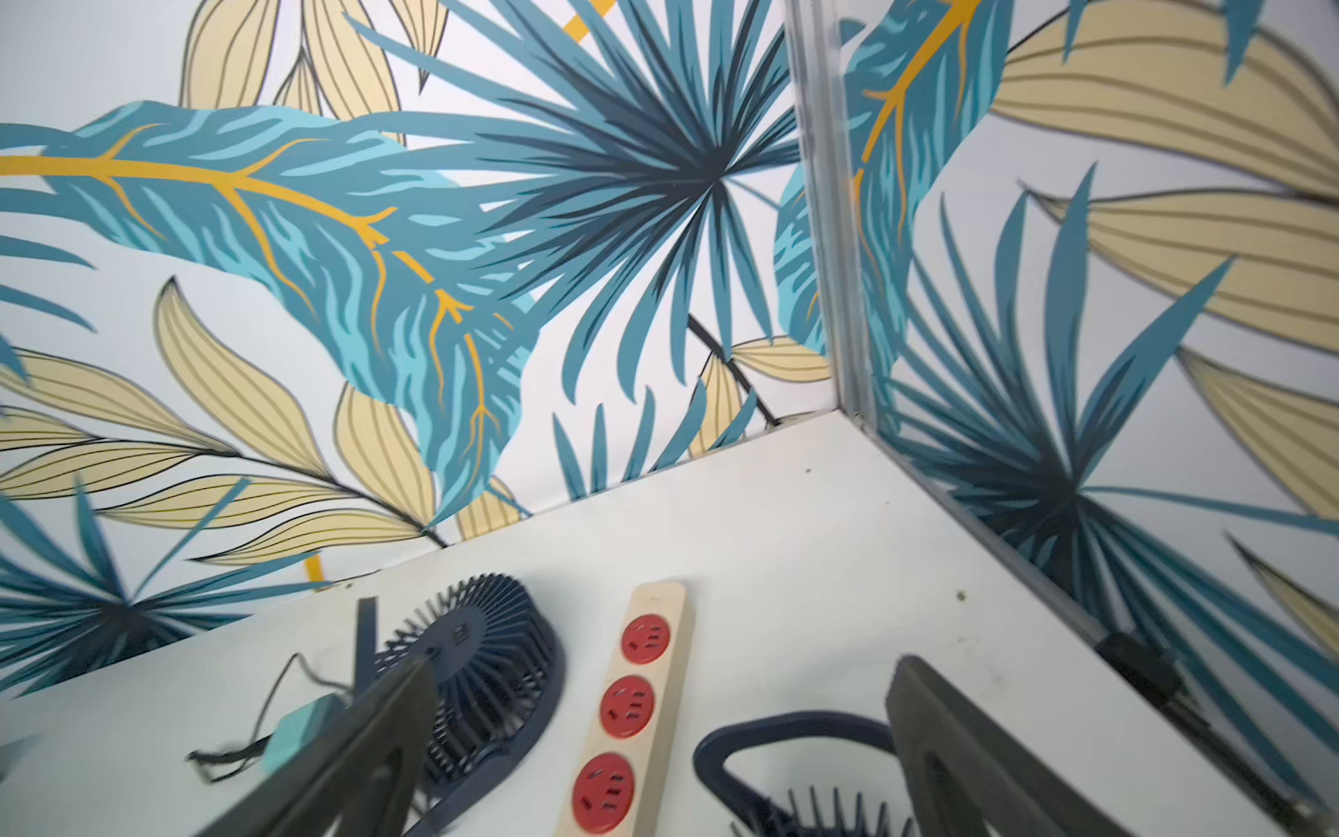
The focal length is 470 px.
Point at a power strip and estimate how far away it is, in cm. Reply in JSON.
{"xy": [611, 806], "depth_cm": 26.3}
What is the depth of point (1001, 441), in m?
0.371
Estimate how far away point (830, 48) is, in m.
0.421
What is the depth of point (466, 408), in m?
0.528
